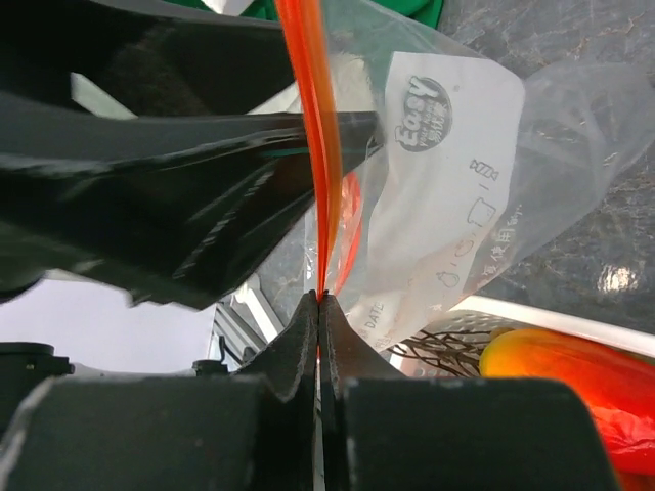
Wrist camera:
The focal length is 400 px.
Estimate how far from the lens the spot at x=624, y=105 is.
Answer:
about 273 mm
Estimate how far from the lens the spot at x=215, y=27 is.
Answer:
about 140 mm
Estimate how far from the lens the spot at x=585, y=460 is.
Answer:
about 29 mm
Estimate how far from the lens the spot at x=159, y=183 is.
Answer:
about 104 mm
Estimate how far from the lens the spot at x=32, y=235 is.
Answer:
about 87 mm
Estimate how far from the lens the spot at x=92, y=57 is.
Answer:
about 135 mm
